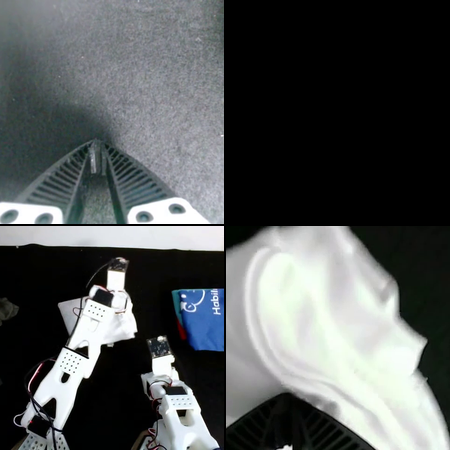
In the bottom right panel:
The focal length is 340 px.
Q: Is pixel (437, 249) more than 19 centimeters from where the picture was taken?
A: no
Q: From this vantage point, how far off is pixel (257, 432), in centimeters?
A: Roughly 11.3 centimeters.
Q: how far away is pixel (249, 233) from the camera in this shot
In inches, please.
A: Estimated at 5.2 inches.
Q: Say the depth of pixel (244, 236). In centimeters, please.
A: Depth: 13.1 centimeters.
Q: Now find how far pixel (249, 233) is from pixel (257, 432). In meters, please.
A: Approximately 0.073 meters.
